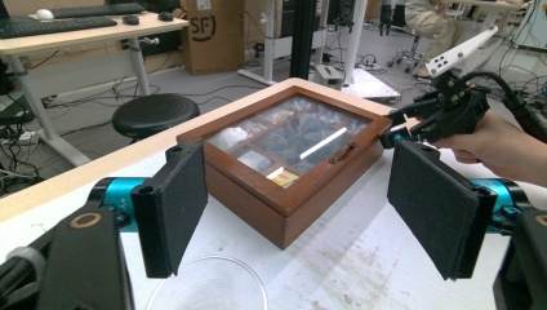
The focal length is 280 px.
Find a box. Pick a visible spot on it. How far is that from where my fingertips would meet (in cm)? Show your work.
Where the fingertips would meet: pixel (299, 170), depth ≈ 11.2 cm
Box: pixel (213, 54), depth ≈ 257.9 cm
Forward = object depth − fingertip depth = 257.9 − 11.2 = 246.7 cm
Right of the fingertips ≈ -55.5 cm
Down from the fingertips ≈ -92.0 cm
Total distance = √(forward² + right² + down²) = √(246.7² + (-55.5)² + (-92.0)²) = 269.1 cm
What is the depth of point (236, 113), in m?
0.436
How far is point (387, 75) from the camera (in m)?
2.819
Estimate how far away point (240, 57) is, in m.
2.739
